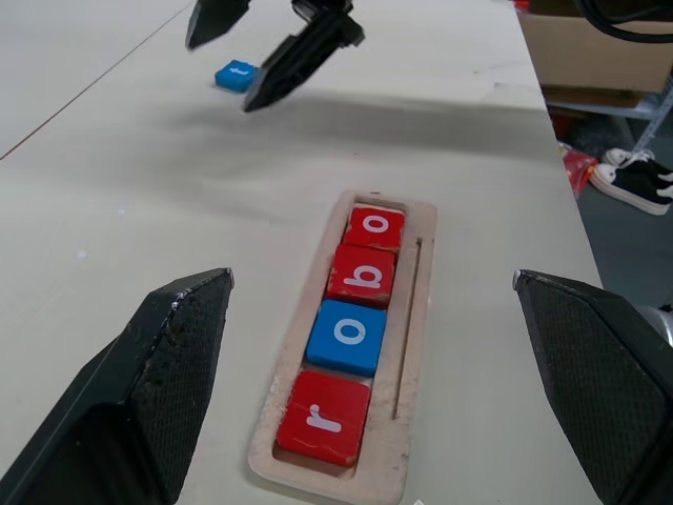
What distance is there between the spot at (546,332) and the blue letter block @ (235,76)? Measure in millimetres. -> Best guess: 333 mm.
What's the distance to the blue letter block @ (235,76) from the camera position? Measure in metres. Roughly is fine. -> It's roughly 0.34 m from the lens.
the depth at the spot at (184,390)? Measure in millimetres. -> 73 mm or so.
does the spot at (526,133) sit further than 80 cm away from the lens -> Nope.
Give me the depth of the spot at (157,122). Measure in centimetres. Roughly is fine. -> 31 cm, roughly.
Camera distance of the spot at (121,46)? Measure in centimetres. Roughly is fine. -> About 40 cm.
